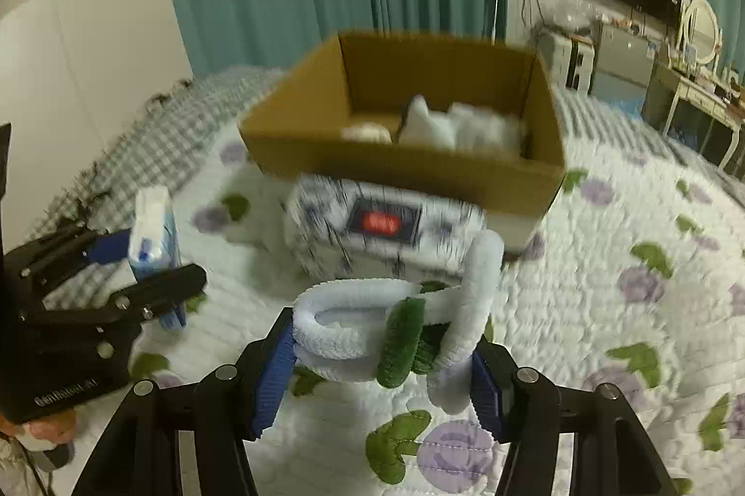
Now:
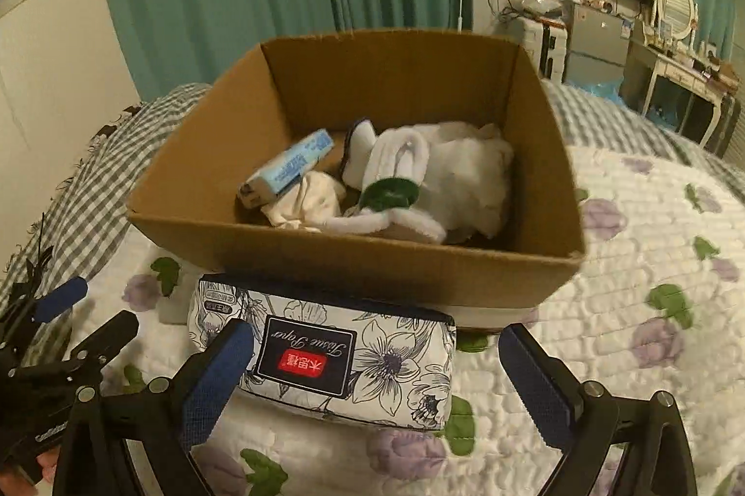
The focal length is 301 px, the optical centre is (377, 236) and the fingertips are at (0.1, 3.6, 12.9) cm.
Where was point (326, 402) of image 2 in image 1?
[399, 251]
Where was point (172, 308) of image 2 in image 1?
[242, 229]
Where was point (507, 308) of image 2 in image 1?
[516, 217]
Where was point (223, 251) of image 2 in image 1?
[321, 159]
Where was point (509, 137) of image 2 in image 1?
[525, 121]
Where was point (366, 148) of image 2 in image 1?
[421, 114]
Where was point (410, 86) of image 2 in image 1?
[452, 80]
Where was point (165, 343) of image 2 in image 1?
[231, 260]
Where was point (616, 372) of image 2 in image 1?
[606, 303]
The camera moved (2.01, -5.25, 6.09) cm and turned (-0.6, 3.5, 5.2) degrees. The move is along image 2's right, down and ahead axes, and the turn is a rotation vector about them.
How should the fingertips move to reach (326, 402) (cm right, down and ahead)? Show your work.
Match in image 1: (399, 251)
Lens distortion: too large to triangulate
Estimated depth ≈ 9.2 cm
Right of the camera ≈ -1.7 cm
Down from the camera ≈ 5.8 cm
From the fingertips = (right, down, depth) − fingertips = (-1.7, 5.8, 9.2) − (0.1, 3.6, 12.9) = (-1.8, 2.2, -3.7) cm
Between the fingers? maybe
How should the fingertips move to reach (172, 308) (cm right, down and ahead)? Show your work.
Match in image 1: (242, 229)
Lens distortion: too large to triangulate
Estimated depth ≈ 19.9 cm
Right of the camera ≈ -16.7 cm
Down from the camera ≈ 5.9 cm
From the fingertips = (right, down, depth) − fingertips = (-16.7, 5.9, 19.9) − (0.1, 3.6, 12.9) = (-16.8, 2.3, 7.0) cm
Between the fingers? no
